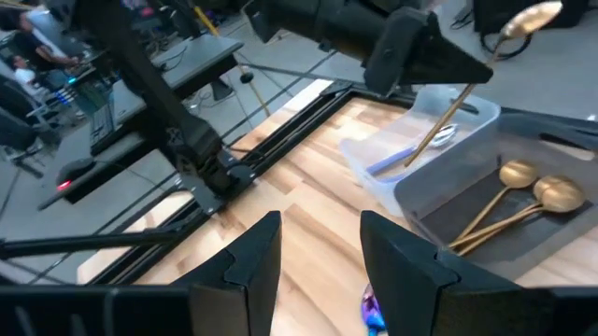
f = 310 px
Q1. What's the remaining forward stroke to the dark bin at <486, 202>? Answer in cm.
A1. approximately 26.1 cm

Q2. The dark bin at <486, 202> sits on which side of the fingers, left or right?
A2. right

